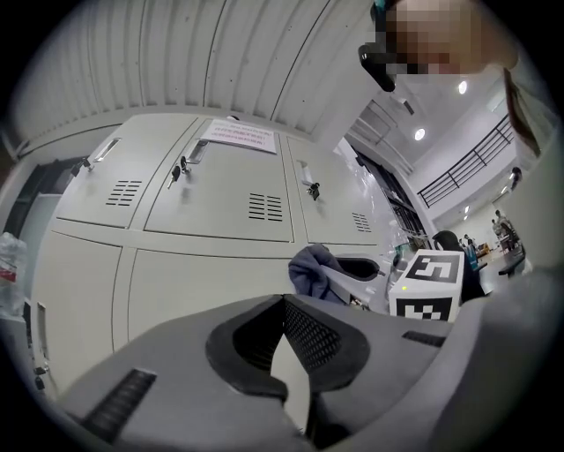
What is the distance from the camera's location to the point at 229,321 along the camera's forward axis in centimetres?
6.3

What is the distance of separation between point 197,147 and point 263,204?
0.23 m

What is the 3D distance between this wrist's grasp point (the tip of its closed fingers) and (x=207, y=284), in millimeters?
129

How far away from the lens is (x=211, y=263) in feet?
0.59

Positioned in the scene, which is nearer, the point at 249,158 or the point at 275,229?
the point at 275,229

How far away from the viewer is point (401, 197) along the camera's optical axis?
3.25m

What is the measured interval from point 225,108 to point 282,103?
60.0cm

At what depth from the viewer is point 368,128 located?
9.761 ft

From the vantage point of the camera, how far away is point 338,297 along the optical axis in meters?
0.18

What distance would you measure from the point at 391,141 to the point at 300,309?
5497mm

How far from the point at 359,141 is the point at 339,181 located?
13.410ft

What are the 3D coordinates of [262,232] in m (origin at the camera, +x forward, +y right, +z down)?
(0.234, -0.036, 0.011)

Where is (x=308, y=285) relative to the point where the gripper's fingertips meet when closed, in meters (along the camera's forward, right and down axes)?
(0.073, 0.031, 0.033)

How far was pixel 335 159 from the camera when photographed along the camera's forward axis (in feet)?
1.68

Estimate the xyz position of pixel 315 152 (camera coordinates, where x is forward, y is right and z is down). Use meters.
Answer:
(0.470, 0.131, -0.288)

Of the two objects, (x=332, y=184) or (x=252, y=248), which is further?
(x=332, y=184)

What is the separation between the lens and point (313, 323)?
6.9 centimetres

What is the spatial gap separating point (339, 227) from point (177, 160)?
41.6 cm

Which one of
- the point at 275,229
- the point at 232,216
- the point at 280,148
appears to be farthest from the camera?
the point at 280,148

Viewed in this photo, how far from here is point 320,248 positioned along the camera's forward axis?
8.19 inches

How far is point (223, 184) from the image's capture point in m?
0.25

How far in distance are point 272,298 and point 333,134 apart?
156.8 centimetres

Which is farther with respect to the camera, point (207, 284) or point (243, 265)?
point (243, 265)

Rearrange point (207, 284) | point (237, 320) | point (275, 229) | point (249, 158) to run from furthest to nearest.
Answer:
1. point (249, 158)
2. point (275, 229)
3. point (207, 284)
4. point (237, 320)

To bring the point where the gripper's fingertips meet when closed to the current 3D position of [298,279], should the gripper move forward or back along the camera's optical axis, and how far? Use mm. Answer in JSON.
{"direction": "forward", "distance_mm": 75}

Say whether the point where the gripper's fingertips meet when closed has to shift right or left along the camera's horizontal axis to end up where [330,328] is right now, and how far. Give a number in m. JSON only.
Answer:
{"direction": "right", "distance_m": 0.017}

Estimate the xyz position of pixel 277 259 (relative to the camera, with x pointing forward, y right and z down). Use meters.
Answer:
(0.221, -0.009, 0.057)
